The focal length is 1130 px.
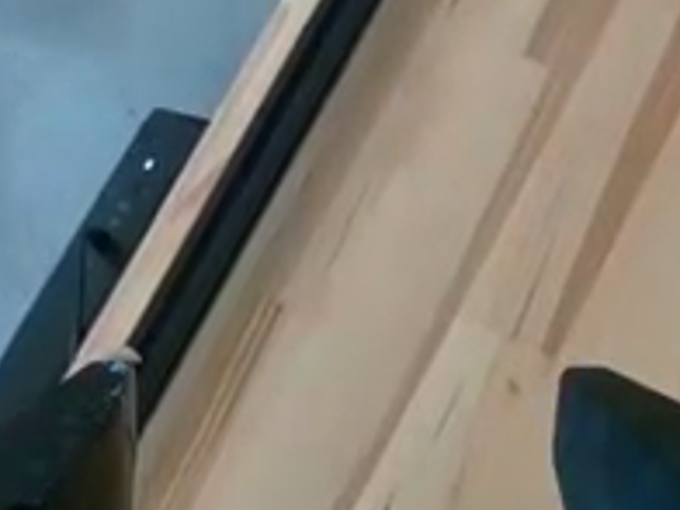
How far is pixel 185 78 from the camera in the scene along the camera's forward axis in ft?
4.974

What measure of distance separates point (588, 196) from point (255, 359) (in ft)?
0.514

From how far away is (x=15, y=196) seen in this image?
1.513 meters

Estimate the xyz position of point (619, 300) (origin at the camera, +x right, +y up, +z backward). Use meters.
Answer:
(0.112, -0.018, -0.467)

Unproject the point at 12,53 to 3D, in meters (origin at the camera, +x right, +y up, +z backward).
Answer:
(-0.473, 0.290, -1.580)

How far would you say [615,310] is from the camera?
18.37 inches

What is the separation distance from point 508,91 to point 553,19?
39mm

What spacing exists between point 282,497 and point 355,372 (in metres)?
0.060

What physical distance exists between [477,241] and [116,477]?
1.308 feet

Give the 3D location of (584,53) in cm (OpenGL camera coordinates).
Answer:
(10.5, 8.8, -49.9)

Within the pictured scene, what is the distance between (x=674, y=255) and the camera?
1.538ft

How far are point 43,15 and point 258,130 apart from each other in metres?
1.195

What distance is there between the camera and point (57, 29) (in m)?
1.576

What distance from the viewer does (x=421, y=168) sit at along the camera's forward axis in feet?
1.629

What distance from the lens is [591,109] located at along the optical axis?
49.2 cm

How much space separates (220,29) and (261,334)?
3.624ft

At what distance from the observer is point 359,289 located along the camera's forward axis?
1.595 feet

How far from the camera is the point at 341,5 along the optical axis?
512mm
